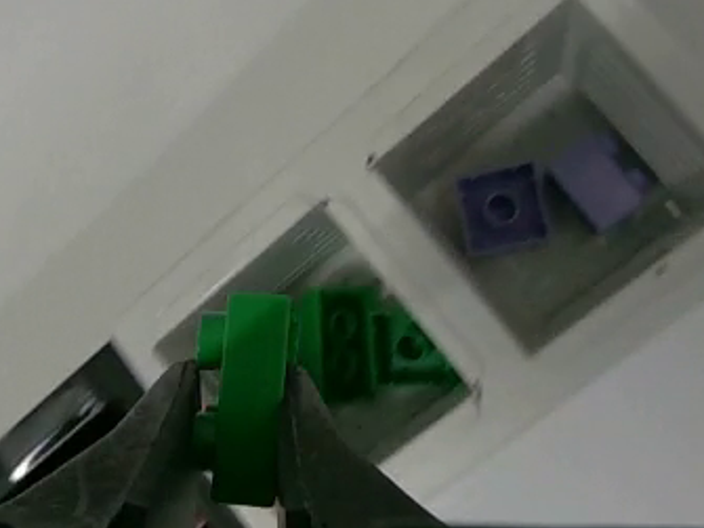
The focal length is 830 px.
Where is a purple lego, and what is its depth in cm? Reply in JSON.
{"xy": [501, 200], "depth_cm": 33.2}
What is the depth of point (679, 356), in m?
0.34
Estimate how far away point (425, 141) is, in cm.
27.2
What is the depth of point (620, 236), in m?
0.33
